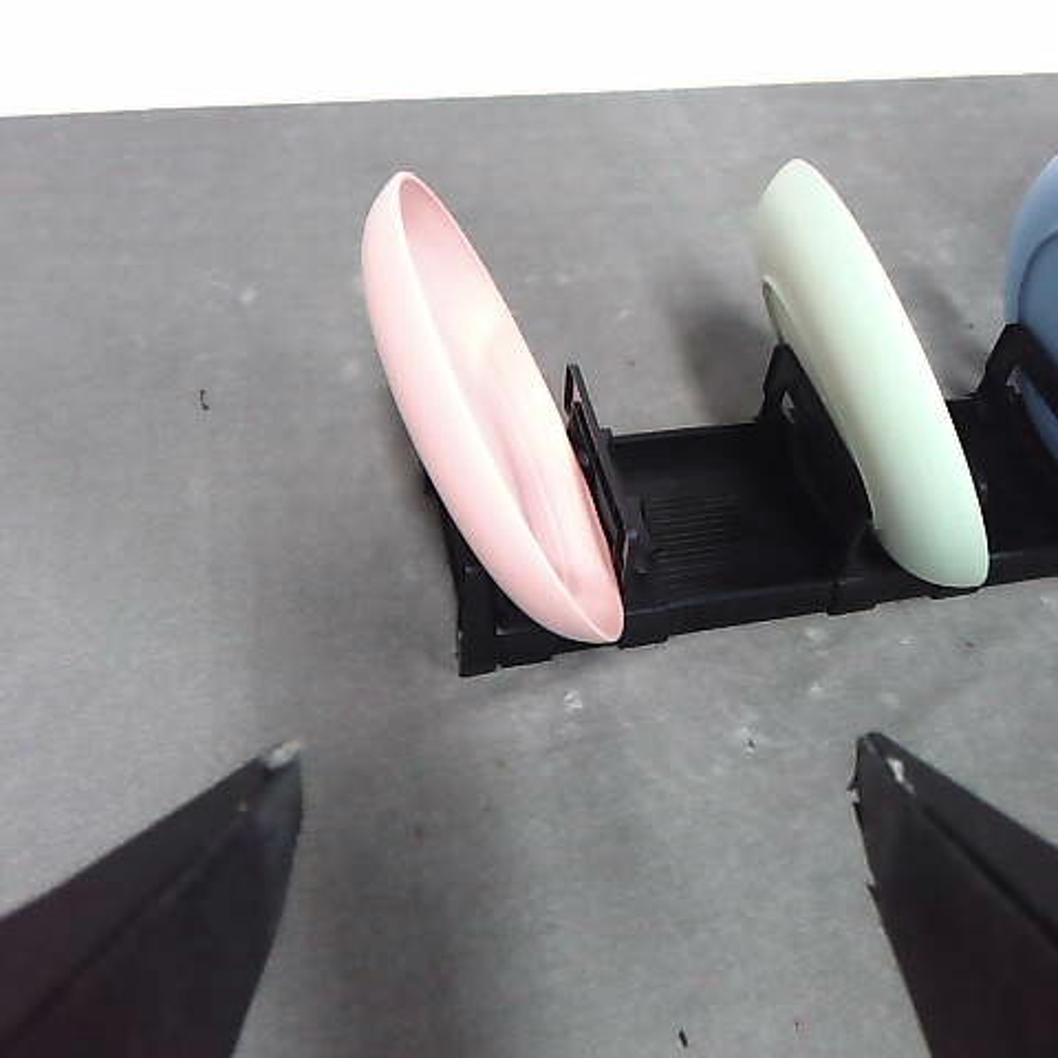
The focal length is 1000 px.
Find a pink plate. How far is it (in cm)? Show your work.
Pixel: (503, 516)
Edge pixels: (375, 199), (588, 640)
Span in pixels = sqrt((588 - 375)^2 + (640 - 199)^2) = 490 px
Physical span ≈ 16.8 cm
Depth = focal length * physical span / span in pixels = 1000 * 16.8 / 490 = 34.3 cm
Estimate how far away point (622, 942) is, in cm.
37.9
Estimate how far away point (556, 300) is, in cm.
60.6
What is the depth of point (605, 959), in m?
0.374
